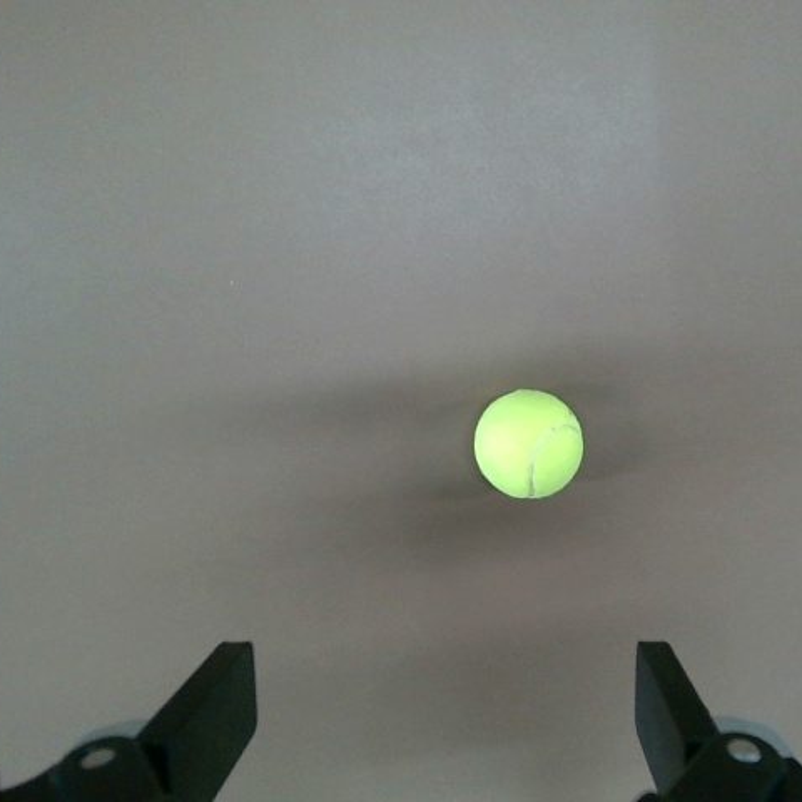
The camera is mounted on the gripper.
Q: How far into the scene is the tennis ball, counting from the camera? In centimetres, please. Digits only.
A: 37.0
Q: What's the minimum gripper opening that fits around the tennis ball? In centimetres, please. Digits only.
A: 6.5
